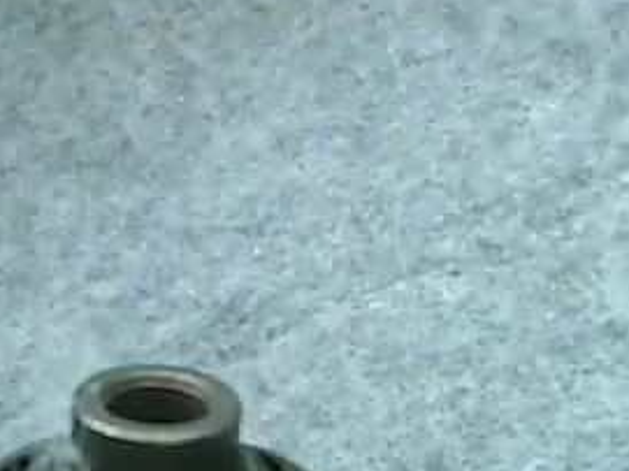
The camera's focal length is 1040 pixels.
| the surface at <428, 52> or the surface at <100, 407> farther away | surface at <428, 52> |
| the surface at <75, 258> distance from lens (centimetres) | 22.5 |
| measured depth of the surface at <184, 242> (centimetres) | 22.5 |
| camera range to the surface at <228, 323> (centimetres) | 21.5 |
